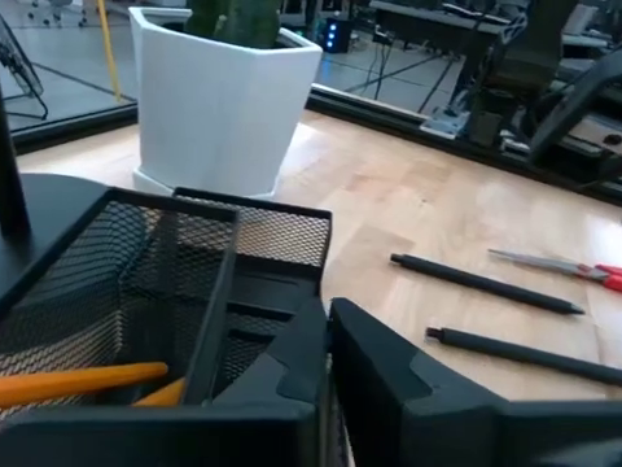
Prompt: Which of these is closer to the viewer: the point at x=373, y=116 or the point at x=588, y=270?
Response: the point at x=588, y=270

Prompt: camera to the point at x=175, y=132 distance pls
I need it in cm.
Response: 29.3 cm

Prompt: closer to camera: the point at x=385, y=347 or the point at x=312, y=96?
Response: the point at x=385, y=347

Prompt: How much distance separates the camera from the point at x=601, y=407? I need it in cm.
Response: 3.6 cm

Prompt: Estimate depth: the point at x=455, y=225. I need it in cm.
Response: 41.6 cm

